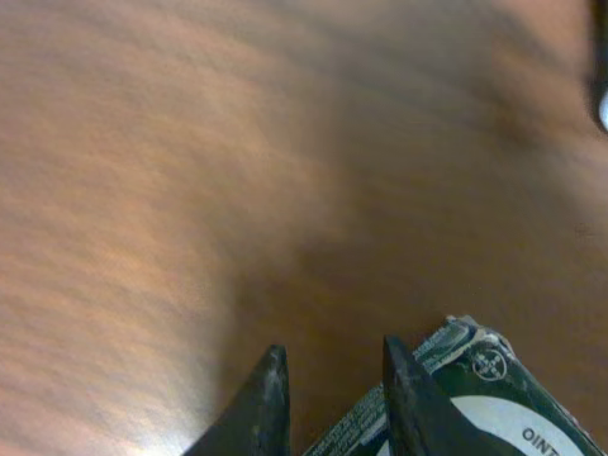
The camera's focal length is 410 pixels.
Q: What's the camera's distance to pixel column 375, row 95 in cm?
A: 12.6 cm
Q: How far away does pixel column 134, row 171 sit from the point where this was shot in cm?
A: 11.9 cm
Q: What's the depth of pixel column 443, row 33 in this frame in cm?
A: 13.0 cm
Q: How far is pixel column 552, row 383 from me, looking through this camera in cm?
A: 11.0 cm
Q: Calculate the distance from pixel column 118, row 260 to pixel column 95, row 157. In cm, please.
A: 3.1 cm
Q: Pixel column 118, row 260 — depth in cm?
A: 11.4 cm
Q: What is the distance between the camera and pixel column 95, row 157 in cm?
A: 12.0 cm
Q: Depth estimate for pixel column 71, row 226, please. In cm, please.
A: 11.6 cm
